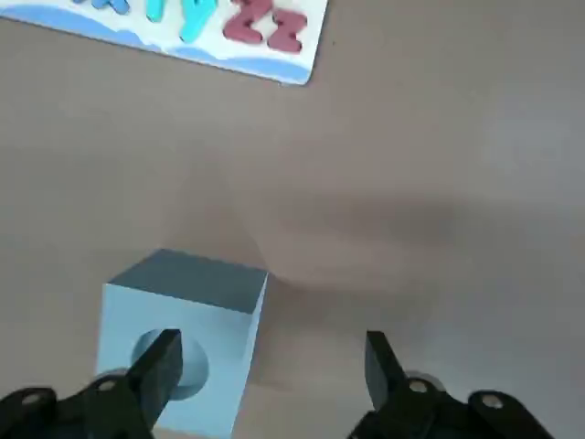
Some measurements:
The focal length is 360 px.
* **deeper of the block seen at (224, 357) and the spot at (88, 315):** spot at (88, 315)
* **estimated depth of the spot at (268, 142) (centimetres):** 26.3
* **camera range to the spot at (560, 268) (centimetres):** 27.2
